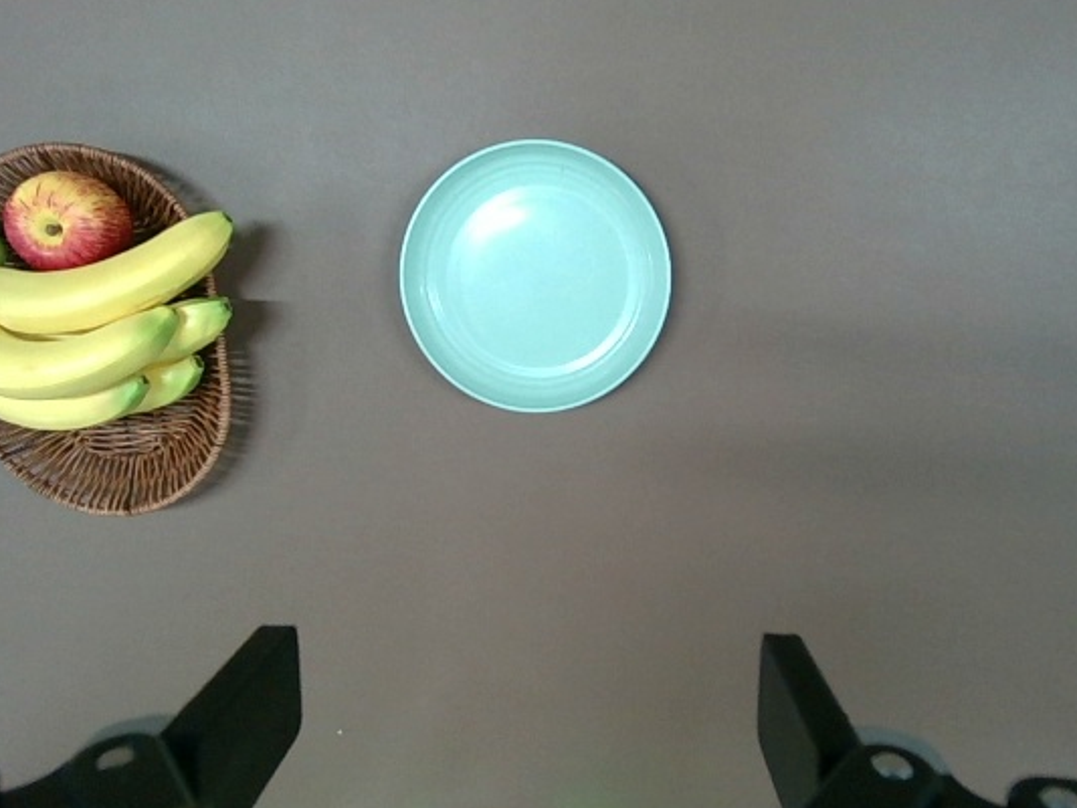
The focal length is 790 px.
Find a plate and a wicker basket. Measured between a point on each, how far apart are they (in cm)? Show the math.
Plate: at (536, 267), depth ≈ 58.7 cm
Wicker basket: at (132, 465), depth ≈ 62.0 cm
Gap in the image plane ≈ 35.8 cm
Depth gap = 62.0 - 58.7 = 3.3 cm
Distance = √(gap in the image plane² + depth gap²) = √(35.8² + 3.3²) = 36.0 cm
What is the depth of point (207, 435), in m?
0.601
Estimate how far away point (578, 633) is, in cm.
64.9
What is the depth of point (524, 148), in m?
0.559
